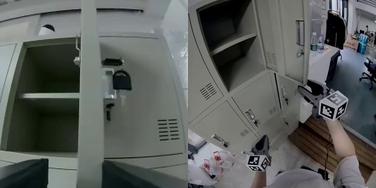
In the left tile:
Seen from the camera, which is farther off, the spot at pixel column 25, row 97 or the door seen at column 88, row 50? -> spot at pixel column 25, row 97
What distance is the spot at pixel column 97, row 80 from the camera at (cm)? Just the number. -> 12.0
How far is the door seen at column 88, row 50 to the spot at pixel column 25, row 97 (cm)? Just the number. -> 39.2
closer to camera: the spot at pixel column 35, row 7 or the spot at pixel column 33, row 80? -> spot at pixel column 33, row 80
Quick one: the spot at pixel column 114, row 6 nearer the lens than the spot at pixel column 77, row 54? True or false? -> False
What's the 3D distance the spot at pixel column 114, row 6 to the spot at pixel column 97, row 80 (cm)? Just the number. -> 143.9
Say the depth of the spot at pixel column 24, row 123. Report lengths in cm. Just the number. -> 46.3
what's the real distance the spot at pixel column 33, row 80 to the spot at pixel column 35, row 7
Report lengths in cm. Just the number. -> 107.3
